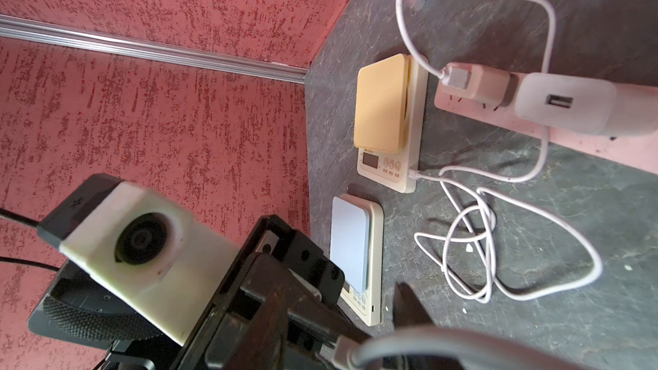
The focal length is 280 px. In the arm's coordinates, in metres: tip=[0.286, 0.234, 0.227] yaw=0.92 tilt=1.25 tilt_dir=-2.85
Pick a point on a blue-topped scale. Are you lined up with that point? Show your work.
Blue-topped scale: at (351, 243)
Going straight down, the gripper lands at: (649, 250)
Error right in the picture ≈ -0.342 m
Error up in the picture ≈ -0.056 m, ignoring height (the point only appears above the landing spot because of the viewpoint)
Picture right, in the arm's axes = (cos(yaw), sin(yaw)) = (cos(0.92), sin(0.92)) = (0.606, 0.796)
Picture up, in the arm's axes = (-sin(yaw), cos(yaw)) = (-0.796, 0.606)
Move = error right * picture right + error up * picture up = -0.342 * (0.606, 0.796) + (-0.056) * (-0.796, 0.606) = (-0.163, -0.306) m
New position = tip + move = (0.286, 0.234) + (-0.163, -0.306) = (0.123, -0.072) m
Distance to move = sqrt((-0.163)^2 + (-0.306)^2) = 0.347 m
Lined up (within 0.02 m)? 0.347 >= 0.02, so no
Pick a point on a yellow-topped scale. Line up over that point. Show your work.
Yellow-topped scale: at (386, 108)
Going straight down, the gripper lands at: (649, 250)
Error right in the picture ≈ -0.235 m
Error up in the picture ≈ 0.137 m
Picture right, in the arm's axes = (cos(yaw), sin(yaw)) = (cos(0.92), sin(0.92)) = (0.606, 0.796)
Picture up, in the arm's axes = (-sin(yaw), cos(yaw)) = (-0.796, 0.606)
Move = error right * picture right + error up * picture up = -0.235 * (0.606, 0.796) + 0.137 * (-0.796, 0.606) = (-0.251, -0.104) m
New position = tip + move = (0.286, 0.234) + (-0.251, -0.104) = (0.035, 0.130) m
Distance to move = sqrt((-0.251)^2 + (-0.104)^2) = 0.272 m
Lined up to begin with (within 0.02 m)? 0.272 >= 0.02, so no
